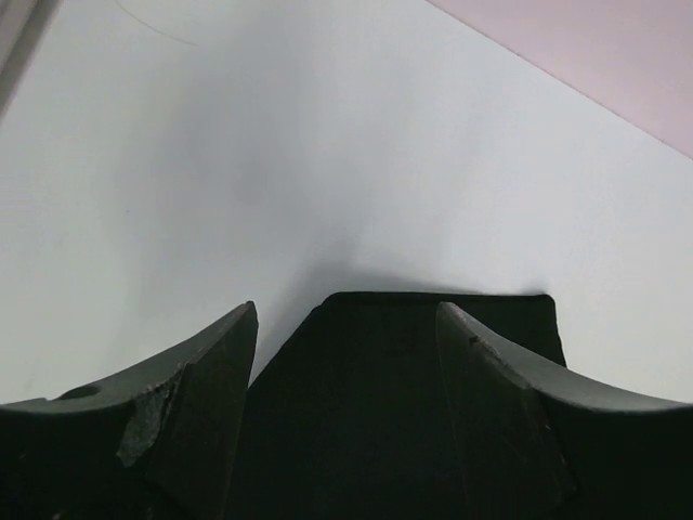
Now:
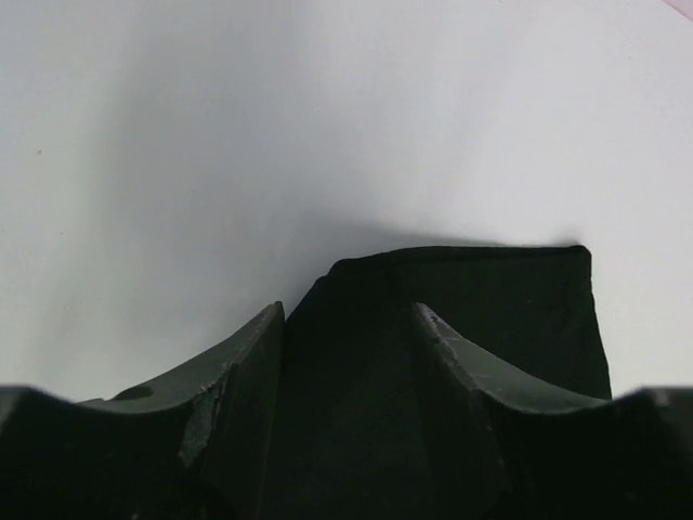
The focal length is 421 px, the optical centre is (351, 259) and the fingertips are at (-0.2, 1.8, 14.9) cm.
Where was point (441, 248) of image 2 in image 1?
[428, 294]
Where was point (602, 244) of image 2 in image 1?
[564, 294]
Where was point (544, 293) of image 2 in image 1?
[515, 332]
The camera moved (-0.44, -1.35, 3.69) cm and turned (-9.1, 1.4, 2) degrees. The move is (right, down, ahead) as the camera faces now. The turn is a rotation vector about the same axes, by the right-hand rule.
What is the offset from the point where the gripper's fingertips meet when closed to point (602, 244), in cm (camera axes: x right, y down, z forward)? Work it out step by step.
Match in image 1: (564, 294)
Lens distortion: small
With the camera's turn undone = (564, 294) rotated by (9.1, -1.4, -2) degrees = (551, 220)
Shift in x = 551 - 602 = -51 px
Pixels from centre = 551 - 351 = 200 px
Depth = (focal length * move right - pixels from centre * move ahead) / shift = (421 * (-0.44) - 200 * 3.69) / (-51) = (-185.24 - 738) / (-51) = -923.24 / (-51) = 18.1 cm
Right of the camera = (x - centre x) * depth / focal length = (602 - 351) * 18.1 / 421 = 10.8 cm
Down from the camera = (y - centre y) * depth / focal length = (244 - 259) * 18.1 / 421 = -0.6 cm
From the fingertips = (right, down, depth) - fingertips = (10.8, -0.6, 18.1) - (-0.2, 1.8, 14.9) = (11.0, -2.4, 3.2) cm
Between the fingers? no
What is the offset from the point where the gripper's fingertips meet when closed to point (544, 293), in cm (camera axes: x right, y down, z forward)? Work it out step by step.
Match in image 1: (515, 332)
Lens distortion: small
With the camera's turn undone = (515, 332) rotated by (9.1, -1.4, -2) degrees = (502, 259)
Shift in x = 502 - 544 = -42 px
Pixels from centre = 502 - 351 = 151 px
Depth = (focal length * move right - pixels from centre * move ahead) / shift = (421 * (-0.44) - 151 * 3.69) / (-42) = (-185.24 - 557.19) / (-42) = -742.43 / (-42) = 17.7 cm
Right of the camera = (x - centre x) * depth / focal length = (544 - 351) * 17.7 / 421 = 8.1 cm
Down from the camera = (y - centre y) * depth / focal length = (293 - 259) * 17.7 / 421 = 1.4 cm
From the fingertips = (right, down, depth) - fingertips = (8.1, 1.4, 17.7) - (-0.2, 1.8, 14.9) = (8.3, -0.4, 2.8) cm
Between the fingers? no
